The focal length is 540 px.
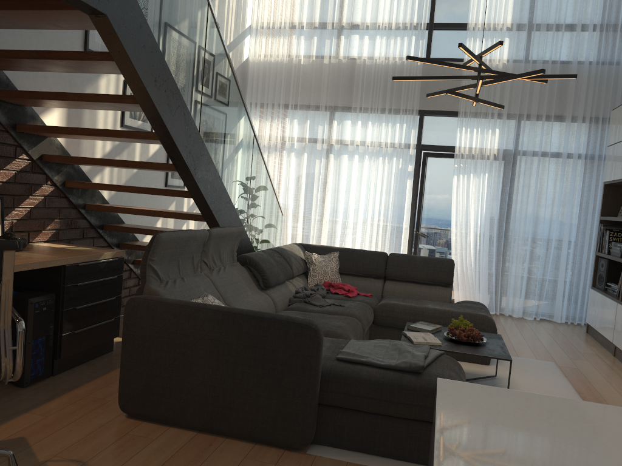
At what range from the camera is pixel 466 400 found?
112 cm

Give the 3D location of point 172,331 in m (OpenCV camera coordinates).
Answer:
(-0.70, 0.50, 2.73)

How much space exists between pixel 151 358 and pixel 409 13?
18.3ft

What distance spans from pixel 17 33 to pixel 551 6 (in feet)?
18.6

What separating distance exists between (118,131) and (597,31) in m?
5.59

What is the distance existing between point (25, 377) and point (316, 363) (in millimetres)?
1778

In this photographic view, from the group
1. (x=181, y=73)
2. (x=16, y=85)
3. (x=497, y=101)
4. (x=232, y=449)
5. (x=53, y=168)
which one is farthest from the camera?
(x=497, y=101)

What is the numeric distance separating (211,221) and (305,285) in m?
1.33

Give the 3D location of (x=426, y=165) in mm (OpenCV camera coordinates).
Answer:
(1535, -895, 7182)

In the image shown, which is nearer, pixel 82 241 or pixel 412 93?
pixel 82 241

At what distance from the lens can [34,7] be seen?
262 cm

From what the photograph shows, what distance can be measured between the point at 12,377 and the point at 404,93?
223 inches

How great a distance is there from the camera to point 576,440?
963mm

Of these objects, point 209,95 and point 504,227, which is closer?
point 209,95

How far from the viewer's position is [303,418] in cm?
259

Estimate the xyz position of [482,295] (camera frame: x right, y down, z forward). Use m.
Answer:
(2.07, 0.75, 6.51)

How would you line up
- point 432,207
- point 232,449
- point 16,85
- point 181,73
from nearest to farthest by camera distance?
point 232,449
point 181,73
point 16,85
point 432,207

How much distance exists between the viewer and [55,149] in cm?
394

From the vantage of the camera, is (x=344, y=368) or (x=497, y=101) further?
(x=497, y=101)

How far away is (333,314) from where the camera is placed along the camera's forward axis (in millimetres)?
4010

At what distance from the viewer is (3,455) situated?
212cm

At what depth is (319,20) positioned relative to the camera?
6.95m

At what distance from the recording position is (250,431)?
8.70ft
